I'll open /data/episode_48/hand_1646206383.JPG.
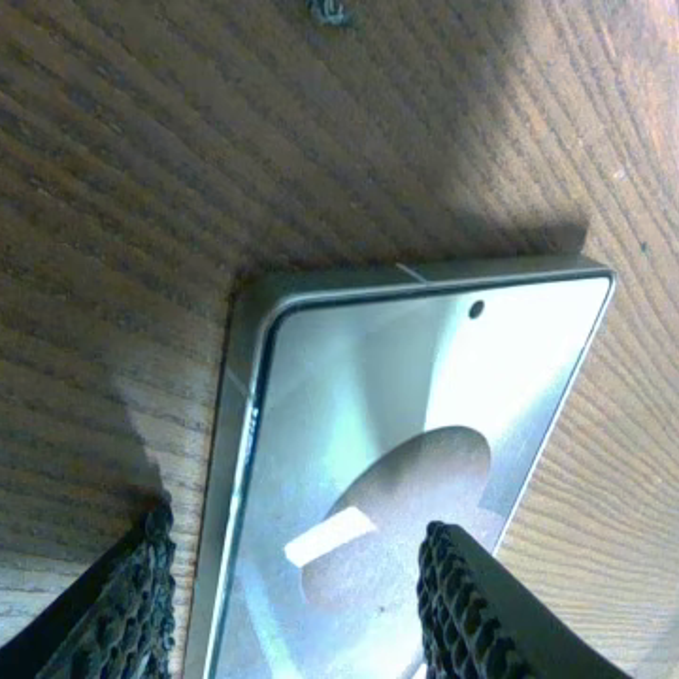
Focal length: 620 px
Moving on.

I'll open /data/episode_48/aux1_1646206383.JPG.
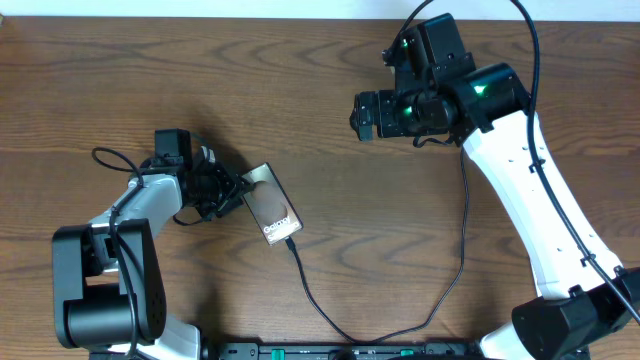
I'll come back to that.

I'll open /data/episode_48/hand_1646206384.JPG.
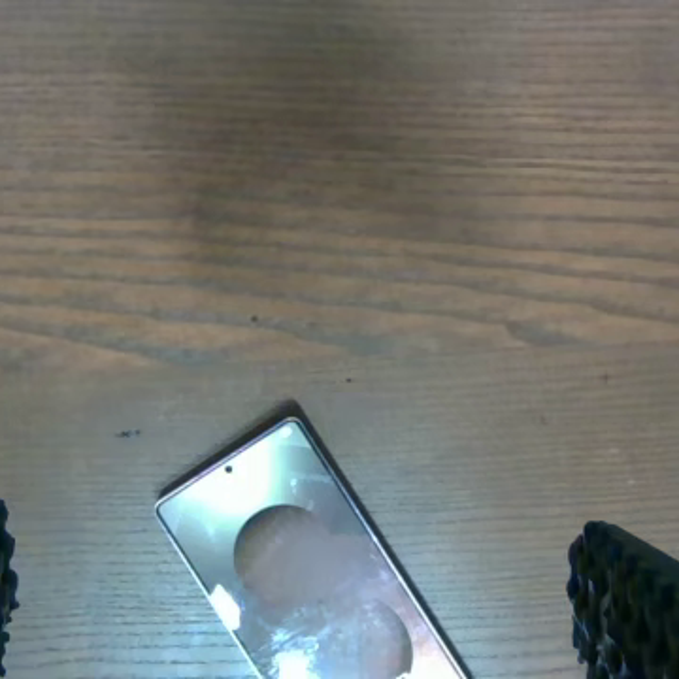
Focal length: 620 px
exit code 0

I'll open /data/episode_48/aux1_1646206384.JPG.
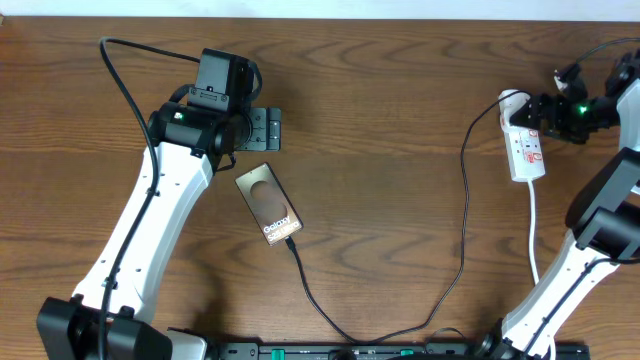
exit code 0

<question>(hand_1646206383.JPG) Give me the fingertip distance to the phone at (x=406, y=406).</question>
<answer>2.9 centimeters.</answer>
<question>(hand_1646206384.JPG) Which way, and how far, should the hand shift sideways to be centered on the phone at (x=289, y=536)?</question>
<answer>Left 0.9 centimeters.</answer>
